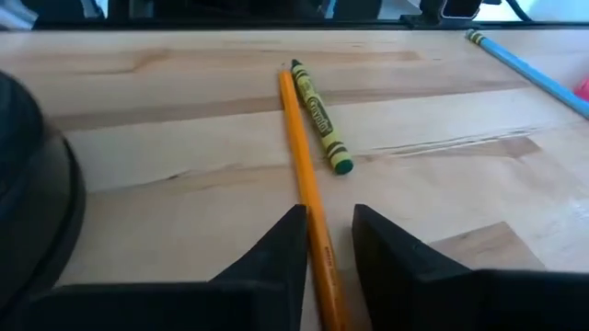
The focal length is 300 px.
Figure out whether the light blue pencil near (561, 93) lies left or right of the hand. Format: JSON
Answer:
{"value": "right"}
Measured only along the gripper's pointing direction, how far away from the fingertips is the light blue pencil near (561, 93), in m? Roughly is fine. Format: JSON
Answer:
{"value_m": 0.09}
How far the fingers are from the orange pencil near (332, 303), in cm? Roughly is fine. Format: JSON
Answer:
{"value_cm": 3}
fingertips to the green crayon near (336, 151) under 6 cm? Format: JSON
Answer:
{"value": true}
